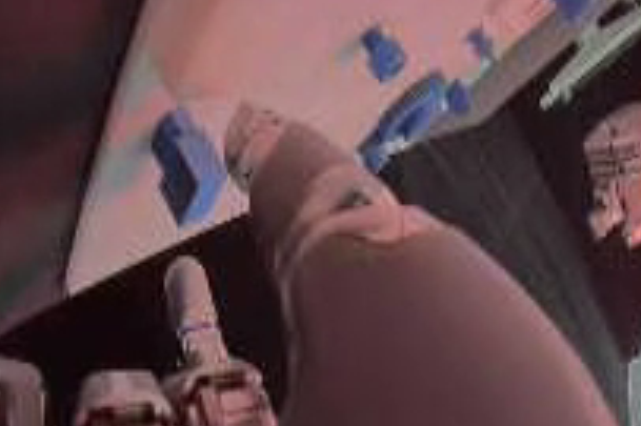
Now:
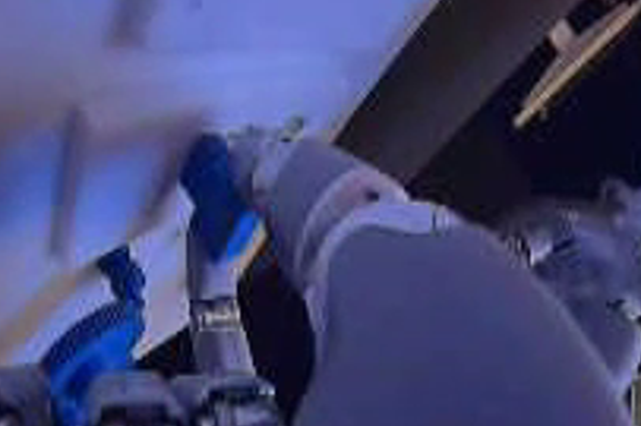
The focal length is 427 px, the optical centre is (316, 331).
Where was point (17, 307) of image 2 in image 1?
[459, 29]
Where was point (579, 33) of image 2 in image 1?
[602, 29]
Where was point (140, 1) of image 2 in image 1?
out of view
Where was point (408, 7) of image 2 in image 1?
out of view
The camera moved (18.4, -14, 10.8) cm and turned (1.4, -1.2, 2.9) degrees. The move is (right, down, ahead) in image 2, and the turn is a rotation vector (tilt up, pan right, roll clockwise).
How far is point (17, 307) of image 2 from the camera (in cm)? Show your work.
In image 1: (459, 29)
Lens distortion: too large to triangulate
Depth: about 12.1 cm
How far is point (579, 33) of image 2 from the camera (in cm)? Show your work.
In image 1: (602, 29)
Lens distortion: too large to triangulate
Depth: about 110.3 cm
